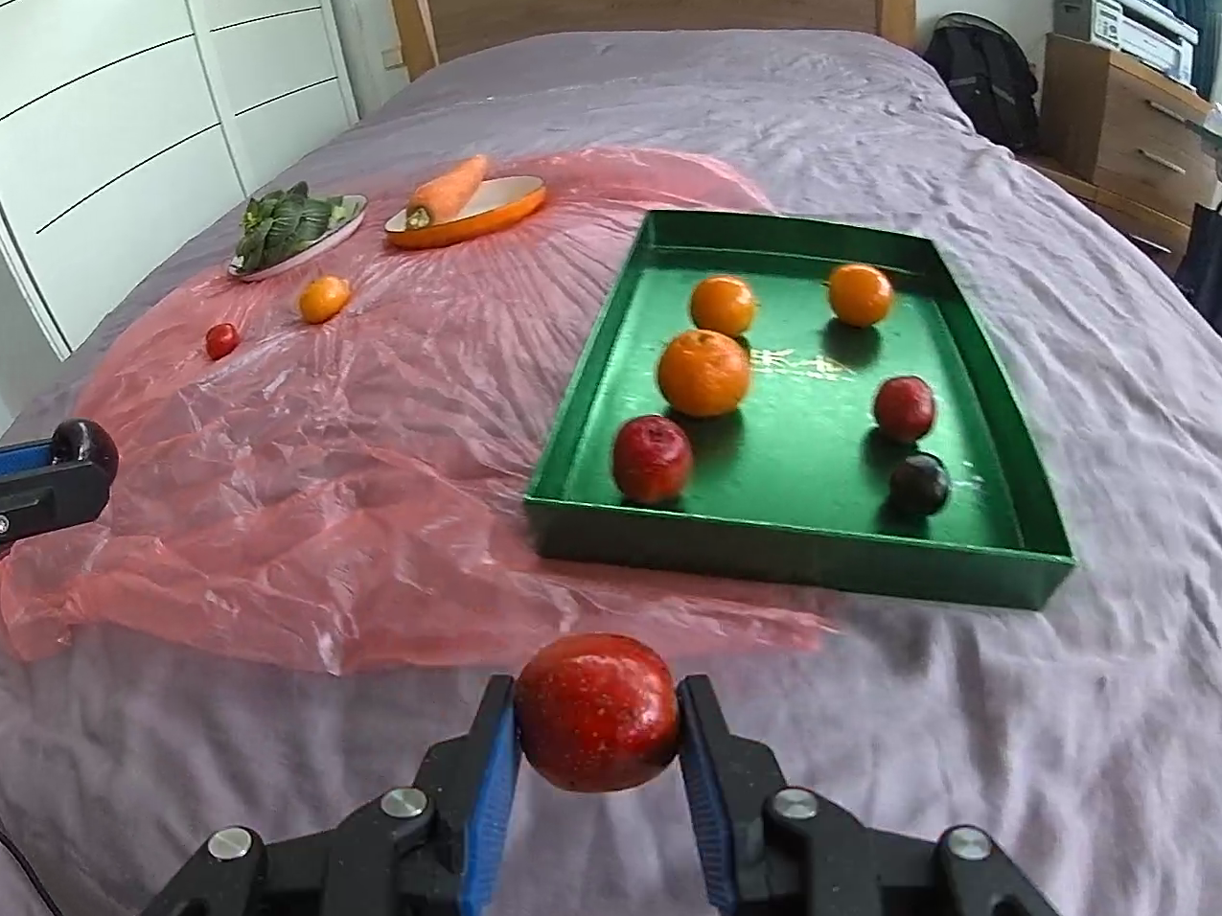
Operator: If I crop a thin strip at a time from the right side, which of the red apple-like fruit at (595, 701) or the red apple at (904, 403) stays in the picture longer?
Robot: the red apple-like fruit
Operator: Looking through the camera, which side of the orange at (702, 369) does the red apple at (904, 403) not sit on, left or right?
Robot: left
Operator: A gripper starting at the camera moves straight at a fixed speed. Which of the red apple at (904, 403) or the red apple-like fruit at (595, 701) takes less time to reach?
Robot: the red apple-like fruit
